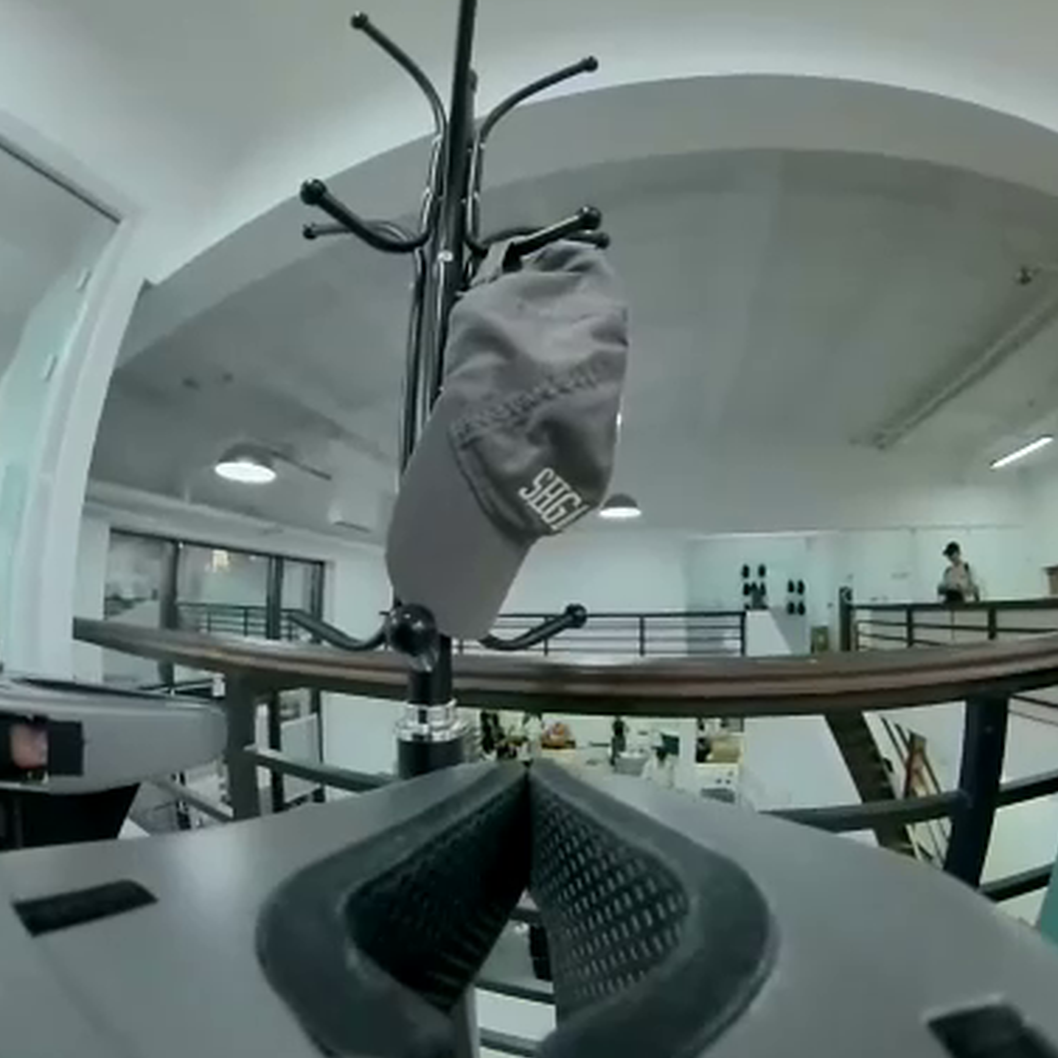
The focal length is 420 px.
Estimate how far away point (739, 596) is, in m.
5.676
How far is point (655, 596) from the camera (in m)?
5.804
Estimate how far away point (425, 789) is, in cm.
8.3
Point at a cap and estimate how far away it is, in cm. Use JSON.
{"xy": [509, 464], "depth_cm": 23.7}
